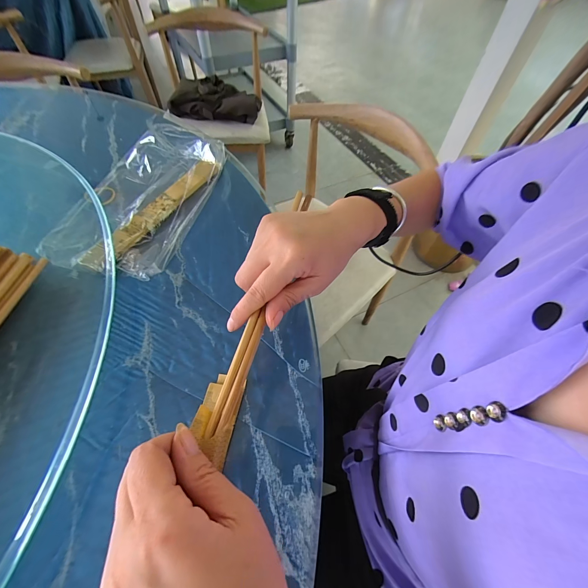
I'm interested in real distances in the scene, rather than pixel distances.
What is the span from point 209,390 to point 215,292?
12.3 cm

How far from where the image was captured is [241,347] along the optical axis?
21.1 cm

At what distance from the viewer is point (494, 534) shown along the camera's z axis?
0.501ft

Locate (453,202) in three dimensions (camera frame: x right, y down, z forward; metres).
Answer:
(0.183, -0.105, 0.324)

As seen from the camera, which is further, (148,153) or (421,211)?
(148,153)

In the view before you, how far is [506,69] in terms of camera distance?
85.7 cm

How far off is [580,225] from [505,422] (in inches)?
5.28

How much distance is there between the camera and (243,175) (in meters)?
0.498

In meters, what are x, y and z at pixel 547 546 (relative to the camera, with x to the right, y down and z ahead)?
(0.120, 0.120, 0.133)

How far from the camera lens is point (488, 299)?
0.654 ft

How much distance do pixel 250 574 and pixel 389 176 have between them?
1863 millimetres

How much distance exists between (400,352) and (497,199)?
907 mm

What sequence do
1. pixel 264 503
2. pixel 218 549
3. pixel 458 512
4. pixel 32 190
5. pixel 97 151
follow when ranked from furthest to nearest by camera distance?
pixel 97 151, pixel 32 190, pixel 264 503, pixel 458 512, pixel 218 549

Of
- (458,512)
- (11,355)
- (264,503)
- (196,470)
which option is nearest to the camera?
(196,470)

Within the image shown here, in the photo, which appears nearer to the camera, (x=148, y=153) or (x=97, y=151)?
(x=148, y=153)

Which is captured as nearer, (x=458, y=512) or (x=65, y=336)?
(x=458, y=512)

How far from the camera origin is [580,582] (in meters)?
0.121

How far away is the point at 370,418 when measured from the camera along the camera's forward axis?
384 millimetres

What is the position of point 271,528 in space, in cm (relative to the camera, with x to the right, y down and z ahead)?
(-1.9, 19.7, 23.6)

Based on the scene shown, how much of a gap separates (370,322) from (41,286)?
1027mm

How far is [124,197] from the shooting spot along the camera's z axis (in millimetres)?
450

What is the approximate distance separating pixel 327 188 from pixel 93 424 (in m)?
1.554

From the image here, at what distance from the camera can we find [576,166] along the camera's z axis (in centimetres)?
20.7
